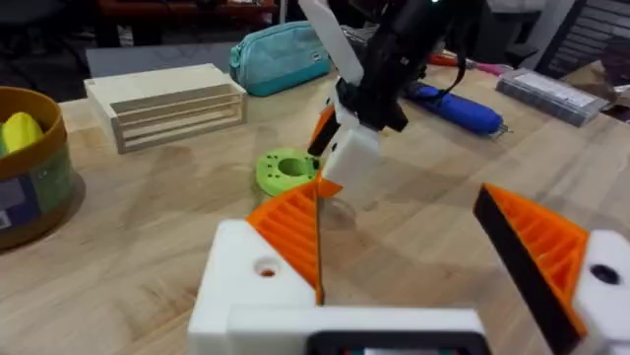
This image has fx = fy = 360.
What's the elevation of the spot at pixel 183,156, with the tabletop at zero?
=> Its height is 0 mm.
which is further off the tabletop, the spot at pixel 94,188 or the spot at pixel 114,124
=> It's the spot at pixel 114,124.
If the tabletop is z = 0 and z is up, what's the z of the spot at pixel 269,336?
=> Its height is 194 mm.
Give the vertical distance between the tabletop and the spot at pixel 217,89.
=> It's 47 mm up.
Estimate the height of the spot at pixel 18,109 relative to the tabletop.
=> It's 78 mm up.
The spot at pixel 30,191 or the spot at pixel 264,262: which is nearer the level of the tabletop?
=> The spot at pixel 30,191 is lower.
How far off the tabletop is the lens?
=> It's 283 mm up.
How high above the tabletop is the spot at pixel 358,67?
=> Its height is 163 mm.
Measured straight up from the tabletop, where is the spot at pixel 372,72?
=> Its height is 162 mm.
